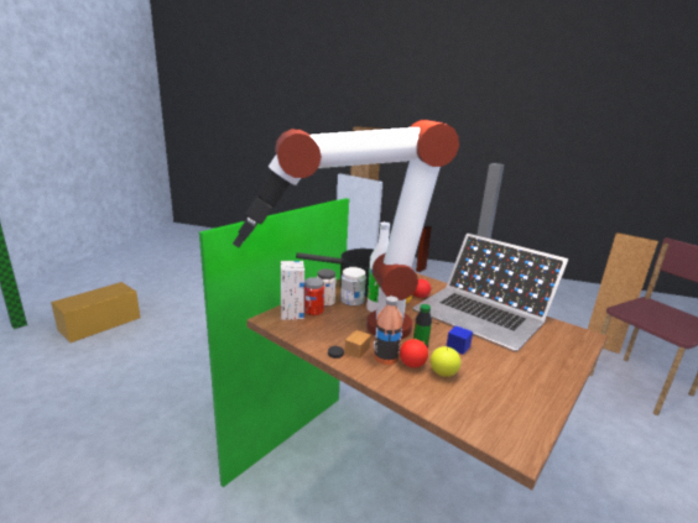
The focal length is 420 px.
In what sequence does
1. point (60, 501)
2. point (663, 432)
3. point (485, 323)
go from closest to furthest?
1. point (485, 323)
2. point (60, 501)
3. point (663, 432)

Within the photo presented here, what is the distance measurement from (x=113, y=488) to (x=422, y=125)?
185.0cm

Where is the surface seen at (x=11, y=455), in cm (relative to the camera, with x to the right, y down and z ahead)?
(-150.1, 86.4, 184.3)

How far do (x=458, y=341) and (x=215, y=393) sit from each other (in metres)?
0.937

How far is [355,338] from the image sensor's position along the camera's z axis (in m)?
1.180

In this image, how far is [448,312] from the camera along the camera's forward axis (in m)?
1.419

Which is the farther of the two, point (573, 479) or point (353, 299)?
point (573, 479)

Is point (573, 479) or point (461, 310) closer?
point (461, 310)

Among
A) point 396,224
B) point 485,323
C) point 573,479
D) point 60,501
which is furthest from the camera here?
point 573,479

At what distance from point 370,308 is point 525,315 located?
51.8cm

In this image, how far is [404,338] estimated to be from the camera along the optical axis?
49.85 inches

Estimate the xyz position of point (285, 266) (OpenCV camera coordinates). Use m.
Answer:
(-0.198, 0.015, 1.299)

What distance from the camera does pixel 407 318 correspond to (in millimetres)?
1318

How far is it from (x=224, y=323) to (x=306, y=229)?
495mm

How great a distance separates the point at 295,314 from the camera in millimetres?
1336

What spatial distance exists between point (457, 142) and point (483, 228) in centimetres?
146.7

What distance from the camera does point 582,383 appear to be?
111.3 centimetres

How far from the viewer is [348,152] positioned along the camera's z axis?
1058mm

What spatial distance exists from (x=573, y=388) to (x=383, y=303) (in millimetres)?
541

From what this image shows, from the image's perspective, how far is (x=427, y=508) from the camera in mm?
1727

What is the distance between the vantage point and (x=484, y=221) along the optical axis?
244.1 cm

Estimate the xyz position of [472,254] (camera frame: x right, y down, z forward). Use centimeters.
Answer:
(45.8, -2.8, 158.2)

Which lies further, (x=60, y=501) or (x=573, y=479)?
(x=573, y=479)
